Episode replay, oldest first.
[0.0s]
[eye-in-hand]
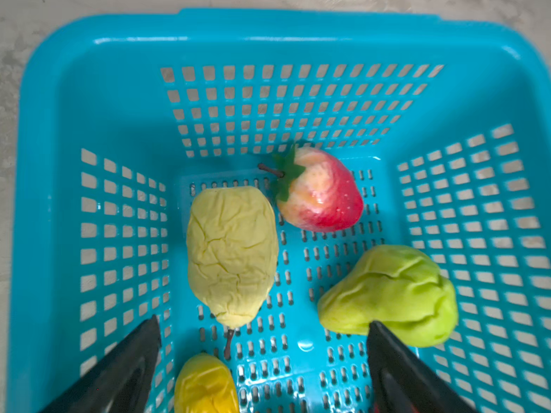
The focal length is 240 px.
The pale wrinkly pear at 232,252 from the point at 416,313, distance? approximately 11.6 cm
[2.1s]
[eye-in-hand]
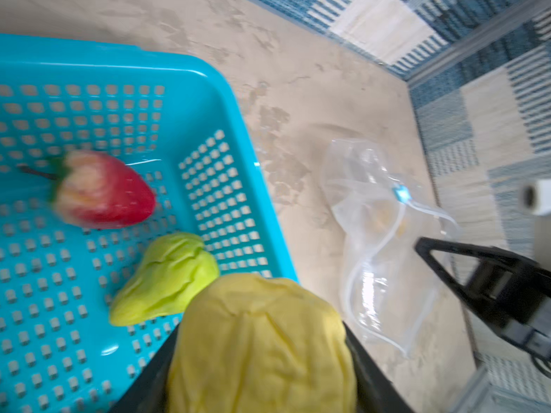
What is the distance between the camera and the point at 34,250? approximately 17.6 cm
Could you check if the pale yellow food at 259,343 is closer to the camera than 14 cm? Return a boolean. true
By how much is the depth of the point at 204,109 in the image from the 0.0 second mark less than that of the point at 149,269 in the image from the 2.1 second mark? 4.1 cm
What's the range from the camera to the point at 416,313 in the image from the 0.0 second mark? approximately 14.9 cm
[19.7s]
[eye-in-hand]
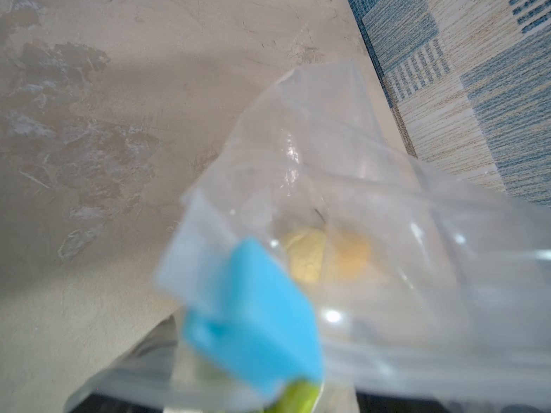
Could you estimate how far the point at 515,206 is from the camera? approximately 43.2 cm
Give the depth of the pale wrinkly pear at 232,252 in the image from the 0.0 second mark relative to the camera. approximately 13.7 cm
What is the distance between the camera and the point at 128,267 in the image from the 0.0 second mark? approximately 12.5 cm
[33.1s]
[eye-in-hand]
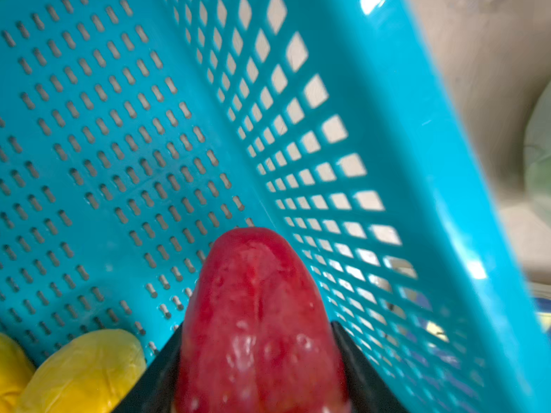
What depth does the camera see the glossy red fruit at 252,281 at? approximately 7.6 cm
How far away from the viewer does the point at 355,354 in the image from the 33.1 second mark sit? approximately 8.0 cm
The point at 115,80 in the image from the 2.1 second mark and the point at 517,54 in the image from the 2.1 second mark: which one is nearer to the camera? the point at 115,80 in the image from the 2.1 second mark
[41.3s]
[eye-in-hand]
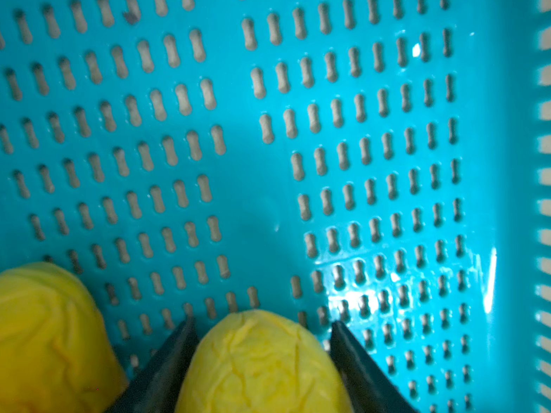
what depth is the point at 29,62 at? approximately 7.1 cm
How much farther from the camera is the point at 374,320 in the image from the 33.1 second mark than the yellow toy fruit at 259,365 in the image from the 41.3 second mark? 4.5 cm
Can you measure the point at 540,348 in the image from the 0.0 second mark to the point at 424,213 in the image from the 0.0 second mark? approximately 9.3 cm
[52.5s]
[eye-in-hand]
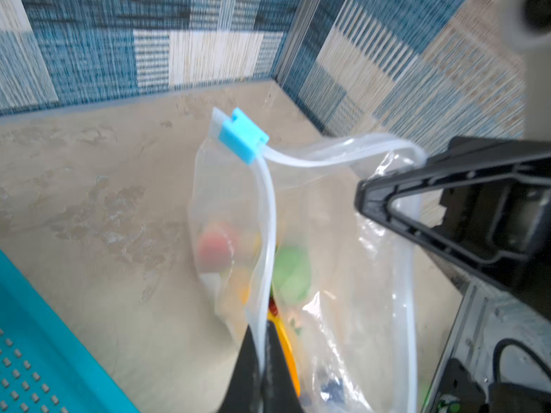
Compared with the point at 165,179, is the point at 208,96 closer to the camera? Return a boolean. false
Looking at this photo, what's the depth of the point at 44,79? approximately 36.7 cm
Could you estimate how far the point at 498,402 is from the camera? approximately 31.7 cm
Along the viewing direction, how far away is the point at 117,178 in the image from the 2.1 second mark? approximately 17.9 cm
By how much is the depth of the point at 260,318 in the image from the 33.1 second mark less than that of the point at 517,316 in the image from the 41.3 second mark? 3.3 cm
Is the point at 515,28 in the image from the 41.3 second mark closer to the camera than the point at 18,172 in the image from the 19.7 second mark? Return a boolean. true
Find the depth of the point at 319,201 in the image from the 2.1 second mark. approximately 37.9 cm
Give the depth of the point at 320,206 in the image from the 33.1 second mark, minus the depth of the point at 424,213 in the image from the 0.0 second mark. -10.6 cm
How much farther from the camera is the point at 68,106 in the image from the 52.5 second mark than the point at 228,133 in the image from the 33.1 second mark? 27.4 cm
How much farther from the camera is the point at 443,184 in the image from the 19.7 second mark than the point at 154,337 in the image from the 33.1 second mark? 32.5 cm
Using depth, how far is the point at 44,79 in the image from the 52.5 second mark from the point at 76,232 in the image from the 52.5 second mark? approximately 26.5 cm
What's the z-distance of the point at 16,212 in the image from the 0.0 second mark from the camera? approximately 7.8 cm
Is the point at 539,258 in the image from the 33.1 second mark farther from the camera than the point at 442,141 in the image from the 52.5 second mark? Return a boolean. false
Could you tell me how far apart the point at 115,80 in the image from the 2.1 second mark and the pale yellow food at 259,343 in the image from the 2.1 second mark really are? approximately 17.4 cm
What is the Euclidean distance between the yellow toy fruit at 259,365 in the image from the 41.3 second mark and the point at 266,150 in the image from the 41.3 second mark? approximately 6.4 cm
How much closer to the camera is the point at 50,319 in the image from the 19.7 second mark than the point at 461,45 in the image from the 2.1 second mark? 46.2 cm
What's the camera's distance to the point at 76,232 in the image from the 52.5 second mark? approximately 31.1 cm
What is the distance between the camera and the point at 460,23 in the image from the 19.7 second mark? approximately 41.8 cm
